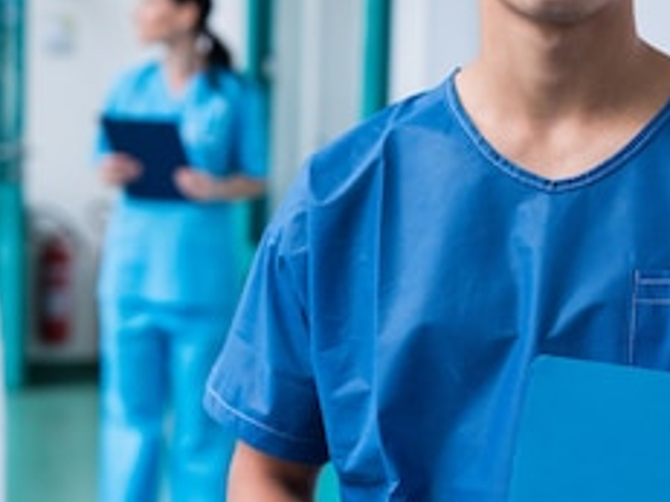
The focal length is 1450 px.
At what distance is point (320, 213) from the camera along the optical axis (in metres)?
0.91

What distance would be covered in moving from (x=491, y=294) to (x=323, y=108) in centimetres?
308

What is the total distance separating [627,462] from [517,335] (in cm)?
11

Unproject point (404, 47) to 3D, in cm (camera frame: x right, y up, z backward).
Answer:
(17, 51, -363)

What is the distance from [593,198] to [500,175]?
57mm

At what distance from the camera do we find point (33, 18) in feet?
18.2

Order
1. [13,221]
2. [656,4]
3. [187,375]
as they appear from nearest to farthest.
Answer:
1. [656,4]
2. [187,375]
3. [13,221]

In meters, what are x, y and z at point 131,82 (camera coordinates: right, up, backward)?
(-0.49, 0.41, -3.47)

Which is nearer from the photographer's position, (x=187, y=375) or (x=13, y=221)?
(x=187, y=375)

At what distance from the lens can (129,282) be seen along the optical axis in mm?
3219

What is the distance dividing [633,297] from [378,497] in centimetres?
20

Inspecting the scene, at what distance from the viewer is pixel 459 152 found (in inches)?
34.9

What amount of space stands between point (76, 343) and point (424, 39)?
264 centimetres

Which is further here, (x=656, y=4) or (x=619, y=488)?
(x=656, y=4)

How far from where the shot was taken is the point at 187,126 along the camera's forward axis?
3.33 m

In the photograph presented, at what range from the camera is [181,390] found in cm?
325

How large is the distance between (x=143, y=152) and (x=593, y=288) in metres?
2.43

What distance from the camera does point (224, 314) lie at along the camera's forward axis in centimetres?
322

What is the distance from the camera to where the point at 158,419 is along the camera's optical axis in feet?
10.6

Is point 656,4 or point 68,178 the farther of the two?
point 68,178

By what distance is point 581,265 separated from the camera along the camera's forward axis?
845 millimetres

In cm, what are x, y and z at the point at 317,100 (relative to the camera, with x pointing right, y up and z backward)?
(-5, 41, -394)

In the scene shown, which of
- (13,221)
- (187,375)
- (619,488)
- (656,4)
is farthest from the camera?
(13,221)
